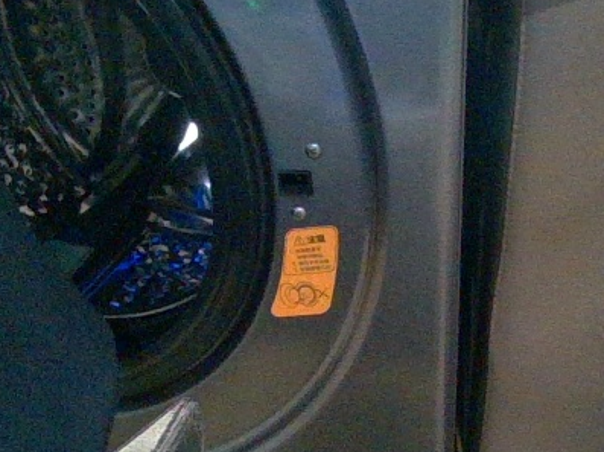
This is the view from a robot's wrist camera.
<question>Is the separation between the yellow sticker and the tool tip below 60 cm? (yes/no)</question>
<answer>Yes.</answer>
